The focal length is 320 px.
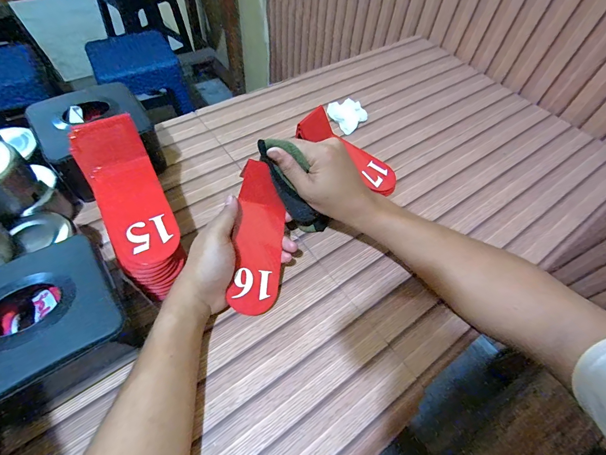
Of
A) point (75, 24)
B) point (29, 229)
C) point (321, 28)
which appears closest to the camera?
point (29, 229)

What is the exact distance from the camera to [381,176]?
48.0 centimetres

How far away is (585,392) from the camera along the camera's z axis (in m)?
0.27

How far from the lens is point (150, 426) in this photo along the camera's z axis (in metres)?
0.25

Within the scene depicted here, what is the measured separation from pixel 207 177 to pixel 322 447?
14.38 inches

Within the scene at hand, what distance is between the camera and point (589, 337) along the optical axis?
0.29 metres

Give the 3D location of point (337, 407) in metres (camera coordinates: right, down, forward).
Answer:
(0.034, 0.177, 0.315)

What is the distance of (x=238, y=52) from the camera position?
1484mm

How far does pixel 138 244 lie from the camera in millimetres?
335

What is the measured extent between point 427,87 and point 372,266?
44.1 cm

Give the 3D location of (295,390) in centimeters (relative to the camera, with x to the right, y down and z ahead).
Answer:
(-0.7, 16.4, 32.1)

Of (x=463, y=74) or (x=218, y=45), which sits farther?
(x=218, y=45)

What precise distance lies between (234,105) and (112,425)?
1.647 ft

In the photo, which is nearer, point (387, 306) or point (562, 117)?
point (387, 306)

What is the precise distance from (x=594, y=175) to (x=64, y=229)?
2.565 ft

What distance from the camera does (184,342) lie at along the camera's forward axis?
0.961ft

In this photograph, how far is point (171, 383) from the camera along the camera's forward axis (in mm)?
272

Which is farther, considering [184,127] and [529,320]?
[184,127]

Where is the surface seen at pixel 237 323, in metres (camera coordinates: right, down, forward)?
(-0.073, 0.106, 0.354)

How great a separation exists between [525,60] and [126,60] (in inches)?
49.44

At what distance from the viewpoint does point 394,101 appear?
1.994ft

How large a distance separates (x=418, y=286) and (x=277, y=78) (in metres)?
1.22

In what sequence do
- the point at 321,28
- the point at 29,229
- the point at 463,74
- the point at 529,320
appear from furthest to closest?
the point at 321,28
the point at 463,74
the point at 29,229
the point at 529,320
